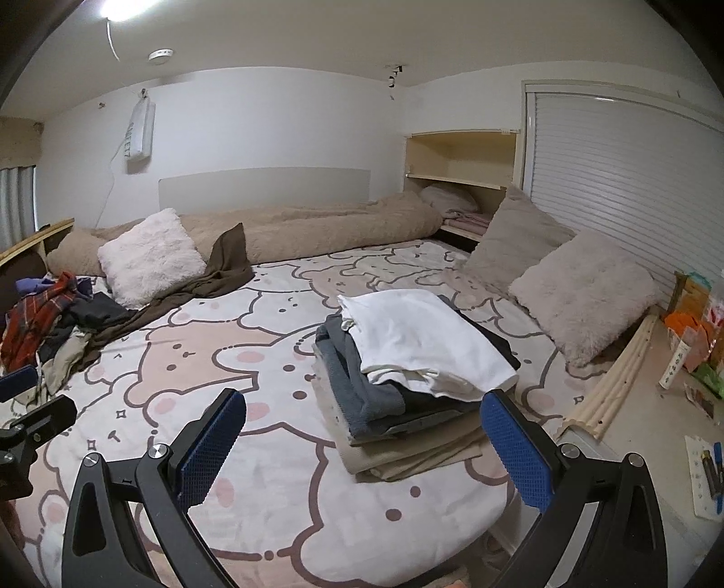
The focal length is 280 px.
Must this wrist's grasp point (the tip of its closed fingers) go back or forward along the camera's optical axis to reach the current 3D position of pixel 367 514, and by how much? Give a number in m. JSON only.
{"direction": "forward", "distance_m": 0.090}

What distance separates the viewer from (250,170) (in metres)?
0.907

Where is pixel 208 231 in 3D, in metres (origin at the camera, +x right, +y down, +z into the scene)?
(-0.452, -0.227, 0.693)

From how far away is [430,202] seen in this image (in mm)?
1277

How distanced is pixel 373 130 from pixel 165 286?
1.014 metres

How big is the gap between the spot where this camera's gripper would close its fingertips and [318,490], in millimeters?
192

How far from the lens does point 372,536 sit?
0.197m

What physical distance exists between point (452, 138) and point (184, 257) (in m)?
1.252

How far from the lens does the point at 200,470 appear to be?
6.5 centimetres

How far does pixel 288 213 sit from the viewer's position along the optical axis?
93.7 centimetres

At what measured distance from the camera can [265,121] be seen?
0.850 metres

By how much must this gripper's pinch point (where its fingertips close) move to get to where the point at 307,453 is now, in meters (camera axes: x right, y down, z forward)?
(-0.067, 0.127, 0.156)

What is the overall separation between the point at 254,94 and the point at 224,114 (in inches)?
5.56

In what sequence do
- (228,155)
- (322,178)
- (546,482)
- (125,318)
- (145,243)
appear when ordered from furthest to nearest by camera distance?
1. (322,178)
2. (228,155)
3. (145,243)
4. (125,318)
5. (546,482)

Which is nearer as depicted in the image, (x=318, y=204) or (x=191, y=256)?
(x=191, y=256)

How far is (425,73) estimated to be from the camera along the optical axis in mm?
968

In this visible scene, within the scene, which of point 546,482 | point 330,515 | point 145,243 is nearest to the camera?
point 546,482

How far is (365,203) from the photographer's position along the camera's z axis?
1.144 metres

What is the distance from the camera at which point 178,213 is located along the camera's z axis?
2.774ft

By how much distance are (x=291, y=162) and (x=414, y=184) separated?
587 millimetres

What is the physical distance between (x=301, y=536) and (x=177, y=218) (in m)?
0.811

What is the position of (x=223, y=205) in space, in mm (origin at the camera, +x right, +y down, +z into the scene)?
(-542, -402, 915)

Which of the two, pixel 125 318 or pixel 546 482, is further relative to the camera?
pixel 125 318

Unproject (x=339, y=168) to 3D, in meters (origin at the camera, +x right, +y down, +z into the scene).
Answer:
(-0.106, -0.586, 1.049)

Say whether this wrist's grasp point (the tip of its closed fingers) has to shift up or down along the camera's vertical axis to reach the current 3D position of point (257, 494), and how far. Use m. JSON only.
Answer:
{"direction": "down", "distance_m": 0.151}

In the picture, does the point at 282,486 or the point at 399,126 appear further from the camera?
the point at 399,126

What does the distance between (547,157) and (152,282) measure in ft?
4.356
